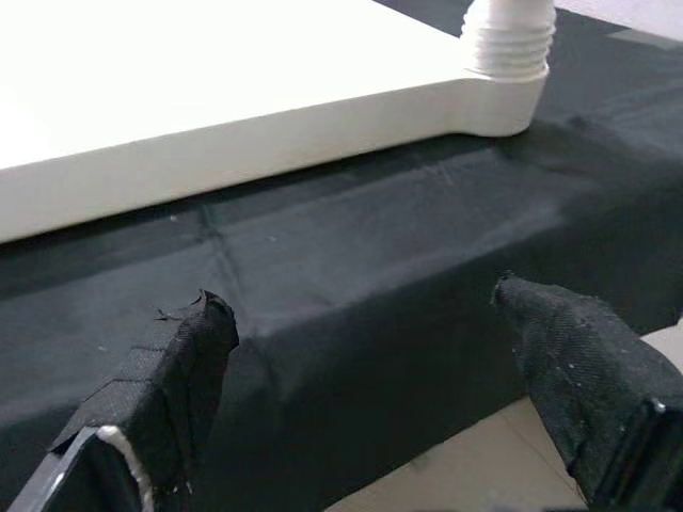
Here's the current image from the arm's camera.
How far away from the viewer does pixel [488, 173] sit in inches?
10.1 inches
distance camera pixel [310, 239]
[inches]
8.4 inches
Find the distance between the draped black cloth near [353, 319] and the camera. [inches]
7.3 inches
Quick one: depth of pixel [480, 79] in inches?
10.1 inches
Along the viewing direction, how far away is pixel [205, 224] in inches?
8.7 inches
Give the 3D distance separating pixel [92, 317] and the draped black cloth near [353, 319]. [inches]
4.3 inches
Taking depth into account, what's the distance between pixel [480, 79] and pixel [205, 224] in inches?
7.1 inches
